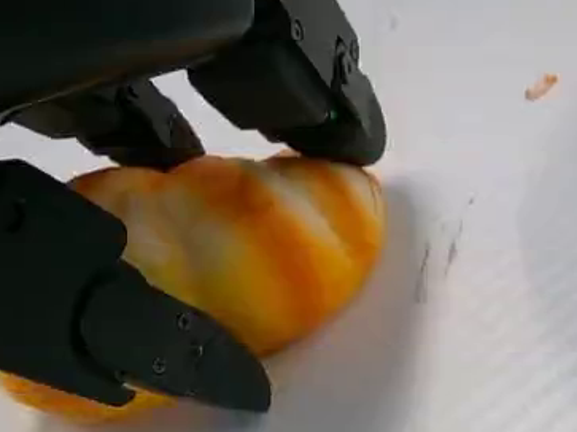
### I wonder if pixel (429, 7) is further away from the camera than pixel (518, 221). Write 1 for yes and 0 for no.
1

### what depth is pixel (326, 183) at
14.4 cm

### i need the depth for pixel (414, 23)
27.4 cm

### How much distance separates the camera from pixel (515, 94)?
19.8 cm

